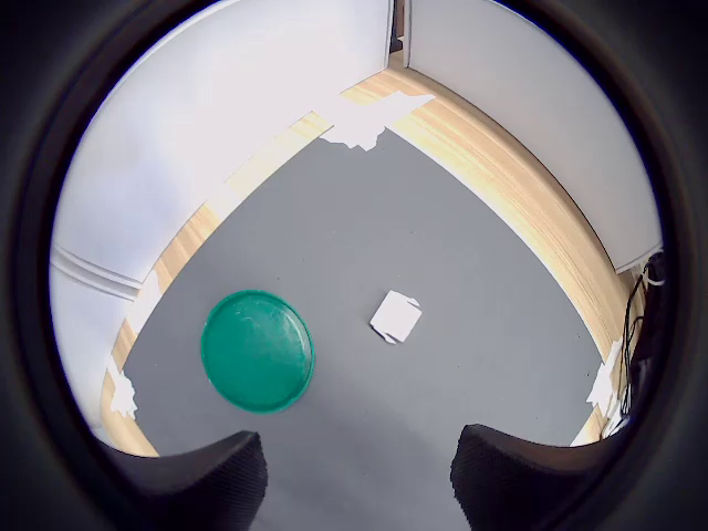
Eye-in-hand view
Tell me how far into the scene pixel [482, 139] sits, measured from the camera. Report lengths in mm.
240 mm
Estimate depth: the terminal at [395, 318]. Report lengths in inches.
7.8 in
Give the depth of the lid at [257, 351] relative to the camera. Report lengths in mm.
199 mm
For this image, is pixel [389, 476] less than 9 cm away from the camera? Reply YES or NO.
NO
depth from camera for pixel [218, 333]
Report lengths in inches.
7.9 in
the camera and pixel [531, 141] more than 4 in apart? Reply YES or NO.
YES
